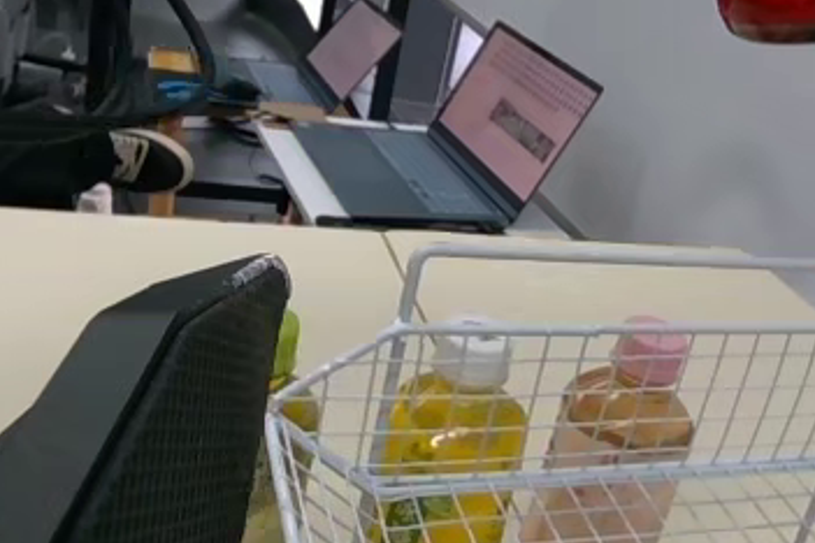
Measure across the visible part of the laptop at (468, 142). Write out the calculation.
Actual size ~ 32.5 cm
Opposite edges: (345, 203), (592, 81)
Size in pixels = sqrt((592 - 345)**2 + (203 - 81)**2) = 275 px
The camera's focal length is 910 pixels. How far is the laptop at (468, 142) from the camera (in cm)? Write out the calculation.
Depth = focal length * actual size / size in pixels = 910 * 32.5 / 275 = 107.5 cm
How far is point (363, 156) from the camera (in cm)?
116.3
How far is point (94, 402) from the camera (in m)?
0.07
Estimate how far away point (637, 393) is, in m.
0.38
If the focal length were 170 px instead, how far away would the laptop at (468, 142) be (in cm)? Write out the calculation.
Depth = focal length * actual size / size in pixels = 170 * 32.5 / 275 = 20.1 cm
